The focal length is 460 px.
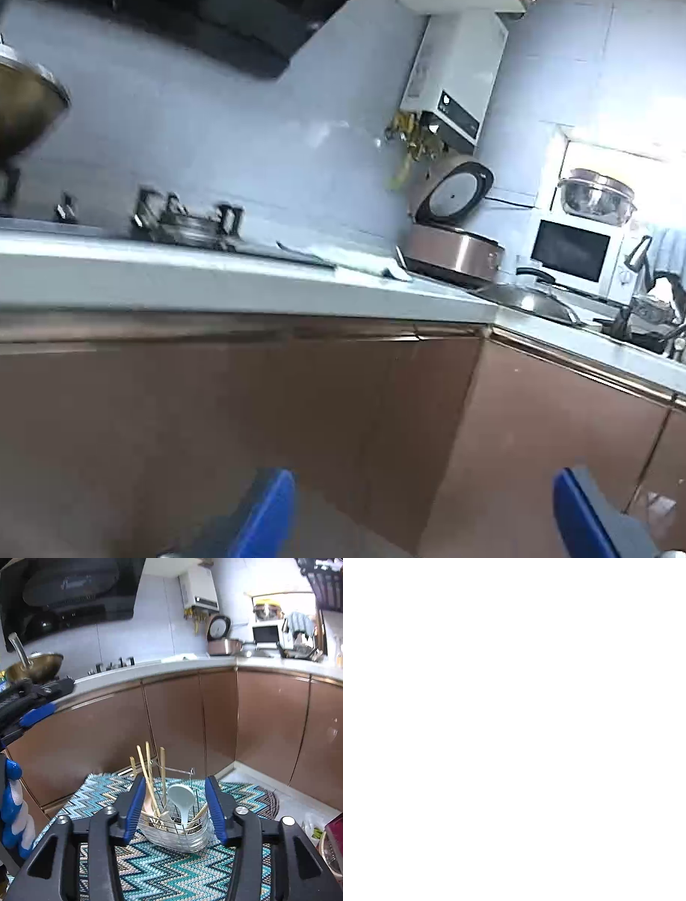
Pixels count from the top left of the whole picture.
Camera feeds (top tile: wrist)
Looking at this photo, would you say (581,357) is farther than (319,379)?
Yes

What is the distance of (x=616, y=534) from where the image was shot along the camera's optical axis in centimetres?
7.5

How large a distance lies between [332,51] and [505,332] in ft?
2.902

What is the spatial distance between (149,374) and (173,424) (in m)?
0.068

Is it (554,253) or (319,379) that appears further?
(554,253)

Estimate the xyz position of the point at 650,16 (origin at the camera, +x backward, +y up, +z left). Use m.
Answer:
(-1.280, 1.093, -1.104)

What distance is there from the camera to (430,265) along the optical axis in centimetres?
143.5

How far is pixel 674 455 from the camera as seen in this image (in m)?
0.699

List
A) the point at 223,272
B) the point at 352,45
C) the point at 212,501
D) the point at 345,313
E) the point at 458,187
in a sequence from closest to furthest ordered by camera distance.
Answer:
1. the point at 223,272
2. the point at 212,501
3. the point at 345,313
4. the point at 352,45
5. the point at 458,187

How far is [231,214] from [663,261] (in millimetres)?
1068

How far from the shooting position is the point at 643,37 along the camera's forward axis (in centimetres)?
130.1

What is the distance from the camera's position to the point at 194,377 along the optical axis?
0.458 meters

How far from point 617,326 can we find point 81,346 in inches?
37.61

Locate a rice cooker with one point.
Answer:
(454, 252)

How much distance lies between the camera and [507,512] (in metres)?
0.919

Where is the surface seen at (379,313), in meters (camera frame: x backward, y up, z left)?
(-0.662, -0.050, -0.052)

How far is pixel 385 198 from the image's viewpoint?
1502 mm

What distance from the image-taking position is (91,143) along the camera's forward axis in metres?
0.799
